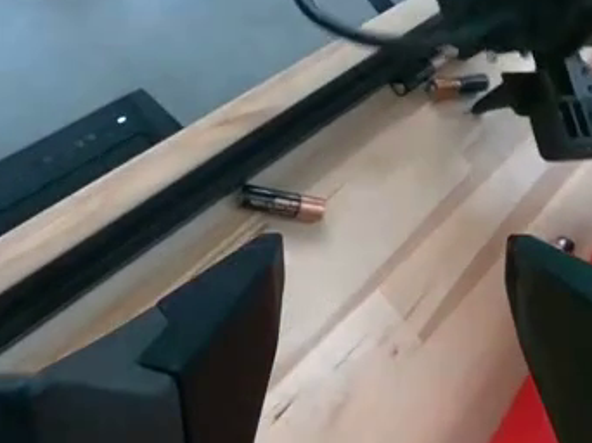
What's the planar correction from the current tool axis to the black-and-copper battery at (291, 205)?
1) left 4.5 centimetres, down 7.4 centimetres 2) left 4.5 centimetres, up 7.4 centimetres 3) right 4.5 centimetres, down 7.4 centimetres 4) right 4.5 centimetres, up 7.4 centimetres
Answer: 1)
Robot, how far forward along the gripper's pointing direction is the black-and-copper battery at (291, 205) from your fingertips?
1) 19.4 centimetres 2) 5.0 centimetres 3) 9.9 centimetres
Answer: 1)
